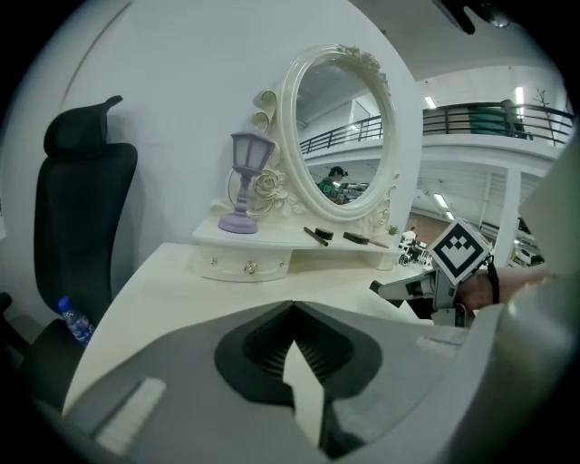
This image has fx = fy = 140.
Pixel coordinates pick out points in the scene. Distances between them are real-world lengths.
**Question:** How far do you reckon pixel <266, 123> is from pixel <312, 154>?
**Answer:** Around 531.1 cm

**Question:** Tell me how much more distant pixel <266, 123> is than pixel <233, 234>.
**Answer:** Around 4.8 cm

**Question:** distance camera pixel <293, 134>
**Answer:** Around 28.7 cm

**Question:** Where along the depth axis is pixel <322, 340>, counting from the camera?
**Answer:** Around 7.1 cm

